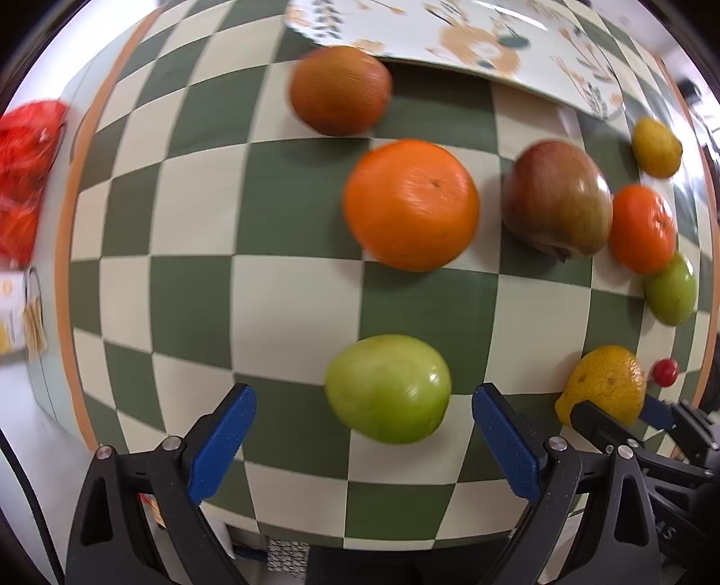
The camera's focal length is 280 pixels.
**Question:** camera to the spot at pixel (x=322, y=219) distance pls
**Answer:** about 15.3 cm

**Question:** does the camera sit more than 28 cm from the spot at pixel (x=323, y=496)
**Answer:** no

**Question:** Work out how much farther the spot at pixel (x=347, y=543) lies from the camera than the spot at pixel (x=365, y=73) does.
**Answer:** about 8.5 cm

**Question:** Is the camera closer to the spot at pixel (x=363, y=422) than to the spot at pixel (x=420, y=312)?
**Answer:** yes

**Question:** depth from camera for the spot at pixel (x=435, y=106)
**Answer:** about 14.0 cm

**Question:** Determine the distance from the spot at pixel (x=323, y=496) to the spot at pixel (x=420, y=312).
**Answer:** about 15.8 cm

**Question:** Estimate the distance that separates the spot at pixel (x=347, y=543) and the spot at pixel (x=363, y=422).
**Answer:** about 16.8 cm

